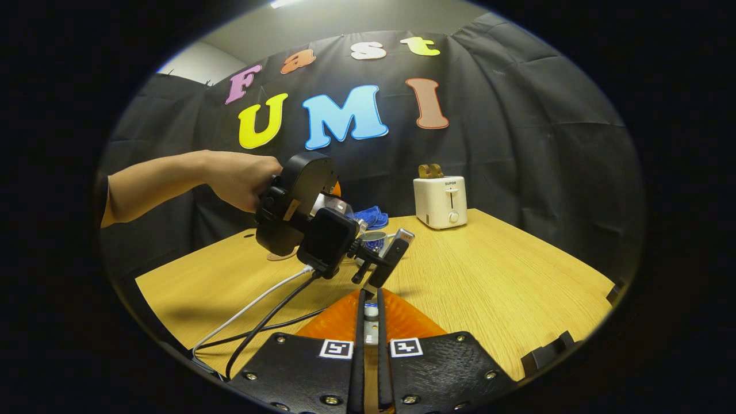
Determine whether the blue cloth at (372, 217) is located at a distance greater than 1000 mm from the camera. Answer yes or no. No
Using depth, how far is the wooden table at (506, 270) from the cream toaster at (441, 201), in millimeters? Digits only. 284
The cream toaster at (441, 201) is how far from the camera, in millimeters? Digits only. 473
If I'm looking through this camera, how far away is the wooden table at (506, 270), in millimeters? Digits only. 229
